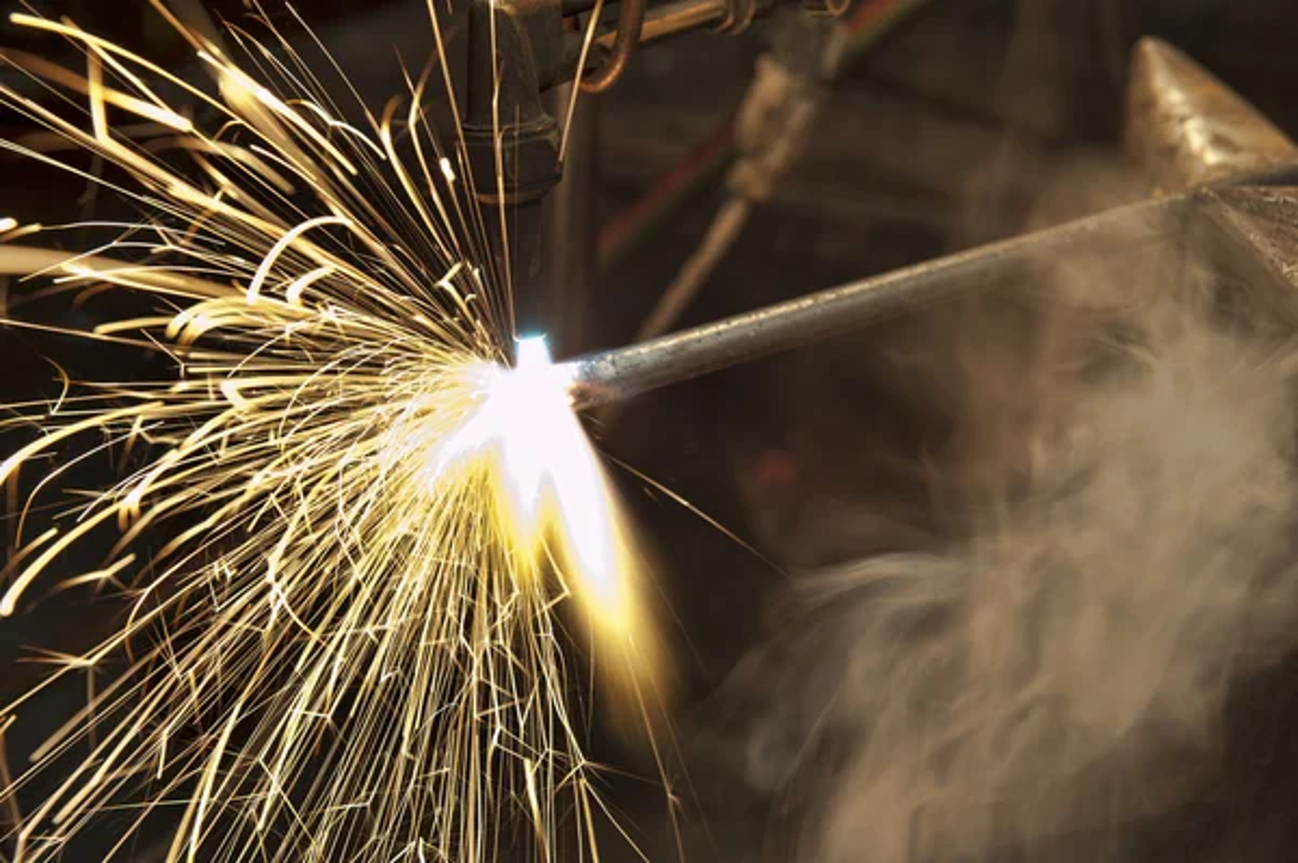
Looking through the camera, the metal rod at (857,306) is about 745 millimeters away.
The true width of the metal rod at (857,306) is 14 millimeters.
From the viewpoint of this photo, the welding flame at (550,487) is 706 millimeters away.
